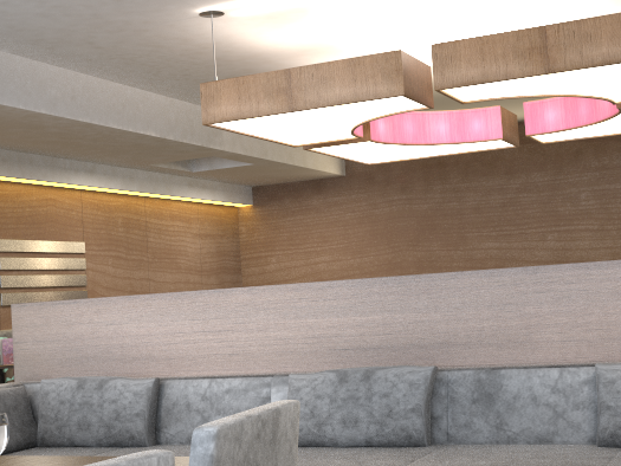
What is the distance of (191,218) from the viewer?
10431 mm

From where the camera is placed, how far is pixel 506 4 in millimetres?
5841

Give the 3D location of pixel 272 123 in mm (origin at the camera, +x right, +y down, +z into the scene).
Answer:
(-208, -600, 5727)

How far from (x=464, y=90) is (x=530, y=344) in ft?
5.00

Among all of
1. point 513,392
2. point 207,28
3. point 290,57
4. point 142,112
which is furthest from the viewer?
point 142,112

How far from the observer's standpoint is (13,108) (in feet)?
20.3

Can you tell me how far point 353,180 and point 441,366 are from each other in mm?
6612

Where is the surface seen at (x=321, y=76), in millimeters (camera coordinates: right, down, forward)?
(54, -792, 5285)

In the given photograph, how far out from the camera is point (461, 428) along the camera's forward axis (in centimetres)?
403

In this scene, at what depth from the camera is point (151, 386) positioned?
4583 millimetres

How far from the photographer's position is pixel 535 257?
10.0 metres

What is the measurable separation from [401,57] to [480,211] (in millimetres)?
5308

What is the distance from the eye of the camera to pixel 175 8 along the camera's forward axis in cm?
549

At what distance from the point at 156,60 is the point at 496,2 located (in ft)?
7.11

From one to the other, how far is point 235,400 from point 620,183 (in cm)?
623

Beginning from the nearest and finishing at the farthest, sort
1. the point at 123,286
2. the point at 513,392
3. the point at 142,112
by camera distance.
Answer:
1. the point at 513,392
2. the point at 142,112
3. the point at 123,286

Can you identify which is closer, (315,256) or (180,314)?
(180,314)

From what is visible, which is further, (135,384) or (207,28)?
(207,28)

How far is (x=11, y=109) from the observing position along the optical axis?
20.4 ft

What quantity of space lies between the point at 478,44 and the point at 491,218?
5377mm

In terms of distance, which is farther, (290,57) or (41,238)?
(41,238)

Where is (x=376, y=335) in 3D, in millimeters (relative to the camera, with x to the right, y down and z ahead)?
(278, 430, 4404)

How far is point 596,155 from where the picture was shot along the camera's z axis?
980cm
